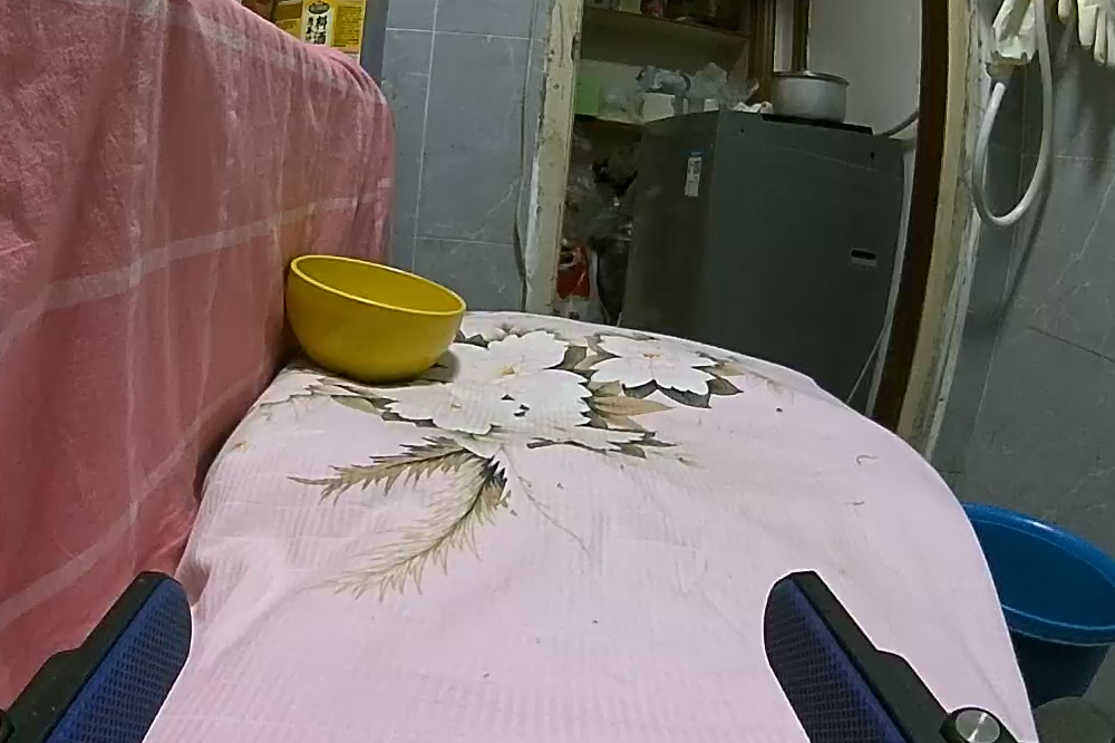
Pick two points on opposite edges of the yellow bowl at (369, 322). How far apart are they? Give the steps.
Actual size ≈ 12.2 cm
Opposite edges: (286, 298), (448, 344)
Apparent size = √((448 - 286)² + (344 - 298)²) = 168 px
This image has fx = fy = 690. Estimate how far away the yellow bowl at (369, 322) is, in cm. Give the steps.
Depth = focal length × actual size / apparent size = 690 × 12.2 / 168 = 50.1 cm
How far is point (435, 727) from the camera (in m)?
0.192
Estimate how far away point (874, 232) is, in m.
1.302
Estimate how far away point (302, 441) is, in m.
0.368
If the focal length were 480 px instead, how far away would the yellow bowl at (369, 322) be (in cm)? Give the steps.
Depth = focal length × actual size / apparent size = 480 × 12.2 / 168 = 34.9 cm
